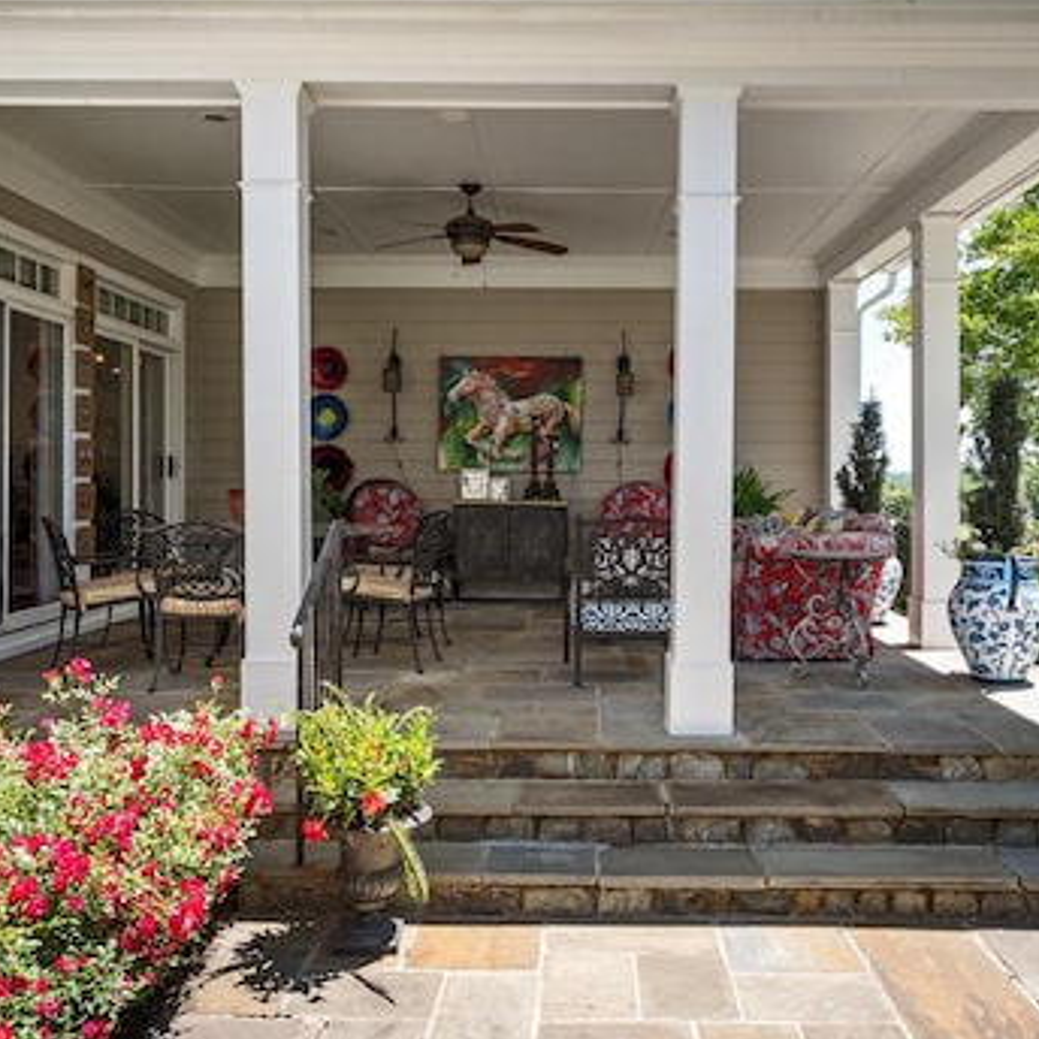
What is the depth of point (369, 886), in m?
3.094
